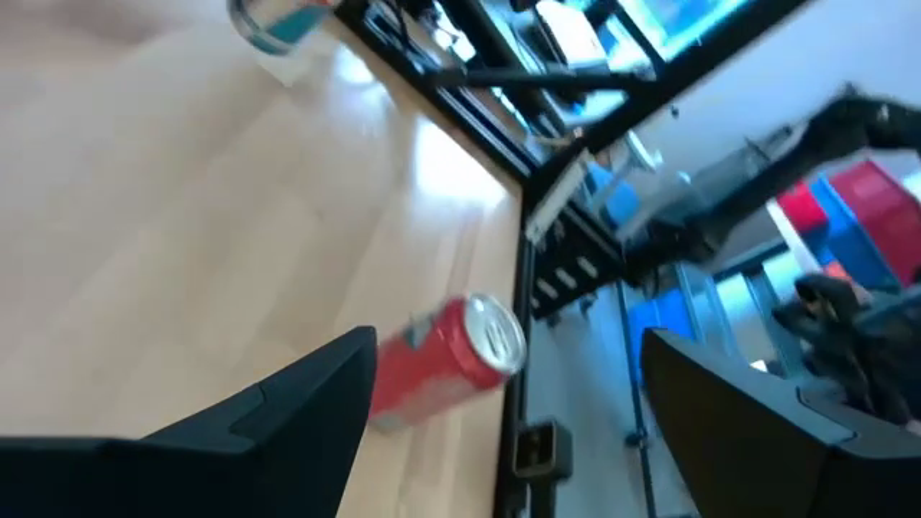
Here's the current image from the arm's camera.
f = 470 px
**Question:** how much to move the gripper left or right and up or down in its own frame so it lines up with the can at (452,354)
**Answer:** Left by 18 millimeters, down by 92 millimeters.

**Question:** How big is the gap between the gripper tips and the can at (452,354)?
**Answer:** 176 millimeters.

